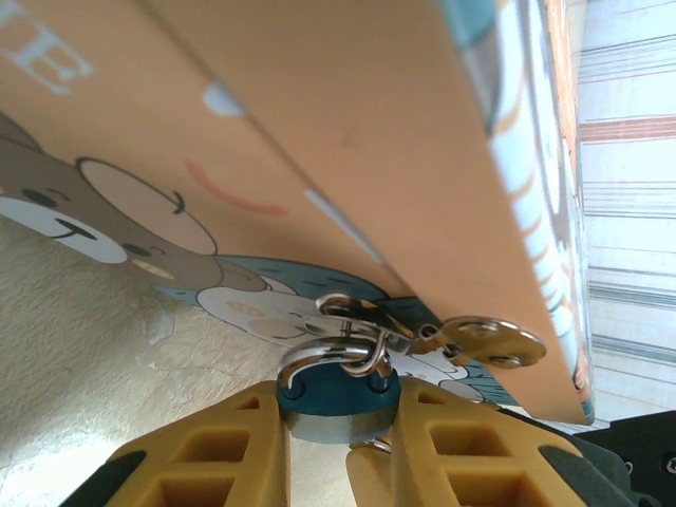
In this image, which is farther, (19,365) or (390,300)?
(19,365)

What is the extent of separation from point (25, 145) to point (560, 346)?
7.5cm

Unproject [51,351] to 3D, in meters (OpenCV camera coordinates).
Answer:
(-0.062, 0.022, 0.089)

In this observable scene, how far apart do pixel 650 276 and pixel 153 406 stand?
0.64 meters

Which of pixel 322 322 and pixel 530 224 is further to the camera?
pixel 322 322

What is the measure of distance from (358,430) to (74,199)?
6.3 centimetres

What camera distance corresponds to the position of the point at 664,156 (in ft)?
1.76

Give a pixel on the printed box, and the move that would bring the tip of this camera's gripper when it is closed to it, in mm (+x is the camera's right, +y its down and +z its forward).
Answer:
(317, 127), offset (-2, -45, -58)

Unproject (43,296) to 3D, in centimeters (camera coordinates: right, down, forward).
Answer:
(-6.2, 1.0, 8.7)

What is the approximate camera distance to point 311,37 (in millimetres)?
29

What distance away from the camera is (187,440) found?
70mm

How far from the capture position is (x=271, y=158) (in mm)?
40

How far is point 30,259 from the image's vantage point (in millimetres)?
85

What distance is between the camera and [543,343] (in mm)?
61

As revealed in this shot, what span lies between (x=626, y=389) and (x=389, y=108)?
0.68m

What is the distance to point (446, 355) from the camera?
75 millimetres

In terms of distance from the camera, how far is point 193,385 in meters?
0.12

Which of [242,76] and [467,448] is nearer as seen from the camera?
[242,76]

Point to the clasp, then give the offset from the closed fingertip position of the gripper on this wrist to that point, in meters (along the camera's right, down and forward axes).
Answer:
[481,340], offset (0.021, -0.021, -0.032)
